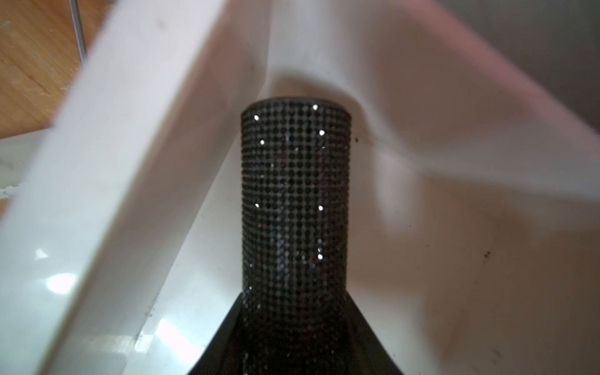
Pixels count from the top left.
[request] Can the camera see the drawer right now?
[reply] yep
